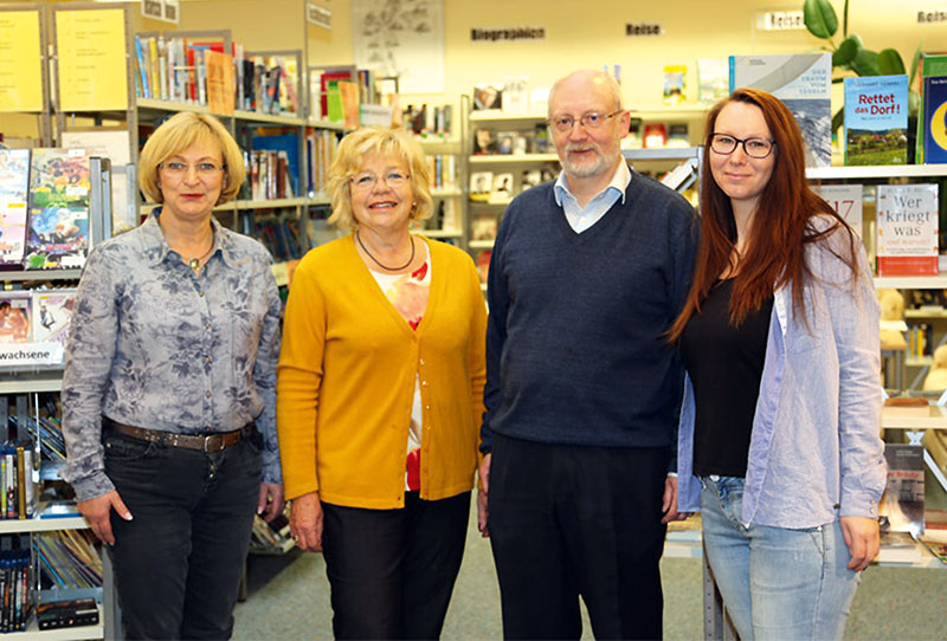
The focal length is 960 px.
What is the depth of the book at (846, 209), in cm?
286.3
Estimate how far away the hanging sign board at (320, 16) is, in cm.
602.9
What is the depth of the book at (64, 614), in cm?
297.9
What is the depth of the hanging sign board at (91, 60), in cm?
346.5
